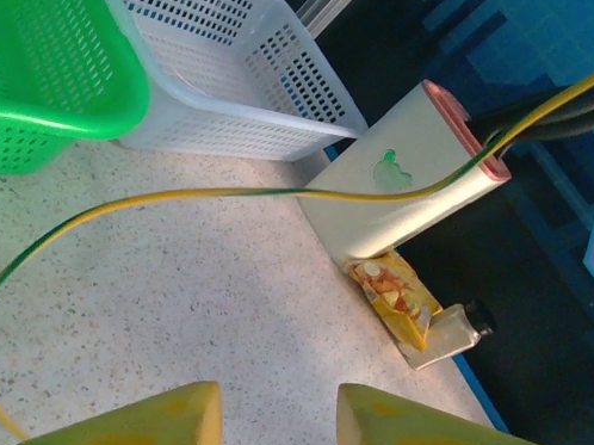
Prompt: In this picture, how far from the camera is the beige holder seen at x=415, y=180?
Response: 501 millimeters

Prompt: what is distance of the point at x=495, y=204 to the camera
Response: 666 millimeters

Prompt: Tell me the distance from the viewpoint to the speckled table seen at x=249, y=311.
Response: 414 millimeters

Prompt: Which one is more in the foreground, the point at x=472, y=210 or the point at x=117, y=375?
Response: The point at x=117, y=375

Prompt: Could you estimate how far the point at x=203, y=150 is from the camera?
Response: 468 millimeters

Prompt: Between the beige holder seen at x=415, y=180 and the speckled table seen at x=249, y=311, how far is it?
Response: 226 millimeters

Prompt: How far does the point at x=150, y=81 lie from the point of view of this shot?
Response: 328 millimeters

